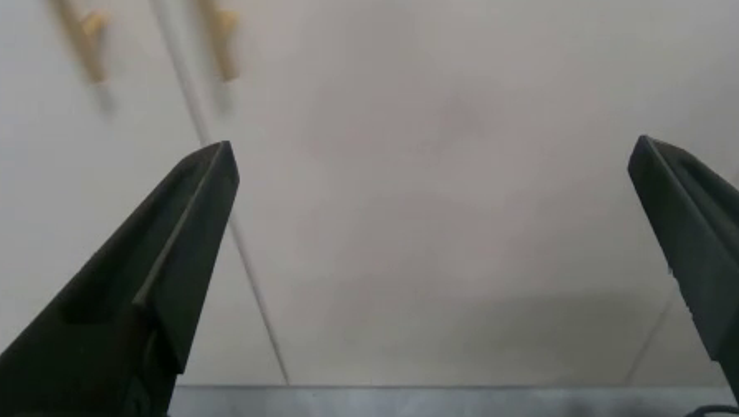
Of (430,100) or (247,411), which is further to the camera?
(247,411)

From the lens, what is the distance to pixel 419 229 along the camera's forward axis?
0.419 m

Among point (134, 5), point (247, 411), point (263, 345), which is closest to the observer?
point (134, 5)

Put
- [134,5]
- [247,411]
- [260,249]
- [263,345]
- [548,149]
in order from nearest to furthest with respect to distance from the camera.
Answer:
[134,5] < [548,149] < [260,249] < [263,345] < [247,411]

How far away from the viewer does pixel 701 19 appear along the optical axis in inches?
11.06

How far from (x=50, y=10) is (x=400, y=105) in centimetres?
19.9

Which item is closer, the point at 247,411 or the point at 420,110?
the point at 420,110

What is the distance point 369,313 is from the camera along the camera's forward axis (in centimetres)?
51.4

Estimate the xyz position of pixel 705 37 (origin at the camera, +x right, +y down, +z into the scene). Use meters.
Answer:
(0.189, -0.096, 0.288)

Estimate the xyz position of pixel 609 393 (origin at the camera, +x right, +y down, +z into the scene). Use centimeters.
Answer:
(32.6, 25.0, 72.7)

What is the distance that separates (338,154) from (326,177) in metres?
0.024

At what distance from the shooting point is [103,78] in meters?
0.322

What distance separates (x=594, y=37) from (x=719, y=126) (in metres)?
0.118

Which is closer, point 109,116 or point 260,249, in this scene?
point 109,116

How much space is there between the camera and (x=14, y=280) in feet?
1.589

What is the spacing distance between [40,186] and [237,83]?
0.594 ft

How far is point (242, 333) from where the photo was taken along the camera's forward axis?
0.548 m

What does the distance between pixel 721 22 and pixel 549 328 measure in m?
0.331

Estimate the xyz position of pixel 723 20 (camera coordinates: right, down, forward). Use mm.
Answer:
(194, -103, 280)

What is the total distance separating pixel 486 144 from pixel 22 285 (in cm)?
41.8

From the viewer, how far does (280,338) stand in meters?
0.553

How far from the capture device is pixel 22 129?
0.356 m

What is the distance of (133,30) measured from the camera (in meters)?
0.300
